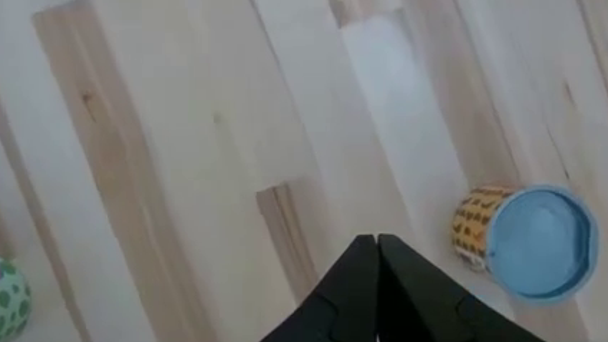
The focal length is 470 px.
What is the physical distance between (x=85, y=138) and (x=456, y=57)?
0.244 metres

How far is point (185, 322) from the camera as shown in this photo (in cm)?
30.0

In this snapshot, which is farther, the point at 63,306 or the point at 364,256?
the point at 63,306

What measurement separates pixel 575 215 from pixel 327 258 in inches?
5.86

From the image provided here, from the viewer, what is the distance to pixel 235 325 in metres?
0.300

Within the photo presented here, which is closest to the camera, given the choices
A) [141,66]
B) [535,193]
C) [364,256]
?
[364,256]

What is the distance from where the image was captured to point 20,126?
0.299 meters

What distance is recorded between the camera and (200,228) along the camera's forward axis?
0.983ft

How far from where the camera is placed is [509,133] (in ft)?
0.983

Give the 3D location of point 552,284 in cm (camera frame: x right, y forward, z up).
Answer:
(13.8, 24.7, -6.3)

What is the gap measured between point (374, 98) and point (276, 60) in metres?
0.068

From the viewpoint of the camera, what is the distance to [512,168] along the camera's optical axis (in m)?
0.300

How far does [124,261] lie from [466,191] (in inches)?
8.91

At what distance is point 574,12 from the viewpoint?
0.300 metres

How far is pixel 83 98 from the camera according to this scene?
299mm

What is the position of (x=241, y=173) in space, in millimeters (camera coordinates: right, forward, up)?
(-39, 300, -2)

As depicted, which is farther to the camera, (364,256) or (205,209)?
(205,209)

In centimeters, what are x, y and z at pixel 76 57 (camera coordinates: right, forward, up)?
(-14.2, 29.9, 7.1)

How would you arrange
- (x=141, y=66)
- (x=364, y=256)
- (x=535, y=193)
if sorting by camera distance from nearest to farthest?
(x=364, y=256) < (x=535, y=193) < (x=141, y=66)

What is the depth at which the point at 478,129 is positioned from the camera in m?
0.300

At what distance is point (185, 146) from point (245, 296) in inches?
4.09

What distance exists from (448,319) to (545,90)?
285 mm
